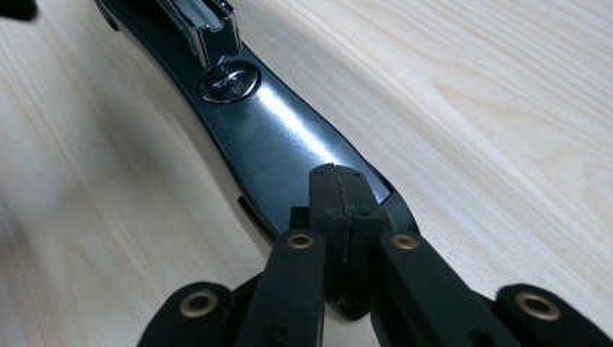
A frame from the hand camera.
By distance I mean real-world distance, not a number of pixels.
The distance separating point (281, 127) and point (125, 78) is roughly 9 cm.
The distance between the lens and point (125, 78) is 16 cm.
The picture puts point (122, 243) at a depth of 12 cm.
The camera depth at point (78, 327) is 11 cm.
